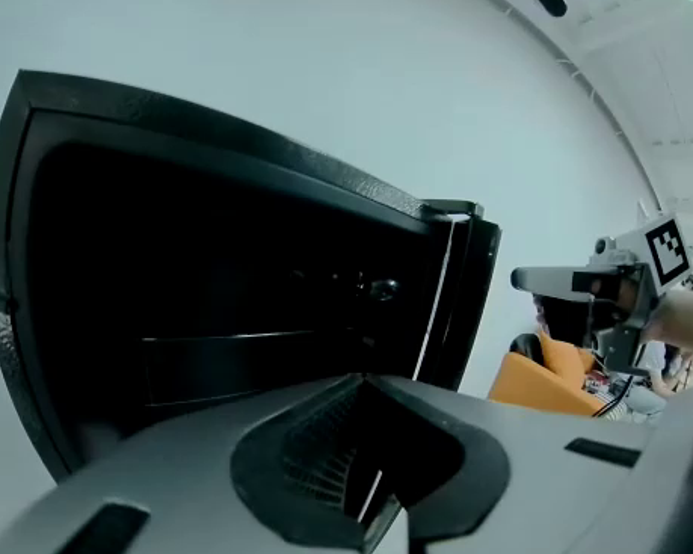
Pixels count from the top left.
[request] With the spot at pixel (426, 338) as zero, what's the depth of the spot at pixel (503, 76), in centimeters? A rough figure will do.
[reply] 51 cm.
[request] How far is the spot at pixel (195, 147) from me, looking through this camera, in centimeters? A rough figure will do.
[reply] 10 cm.
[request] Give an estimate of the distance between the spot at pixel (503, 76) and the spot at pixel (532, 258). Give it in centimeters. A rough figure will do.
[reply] 104 cm.
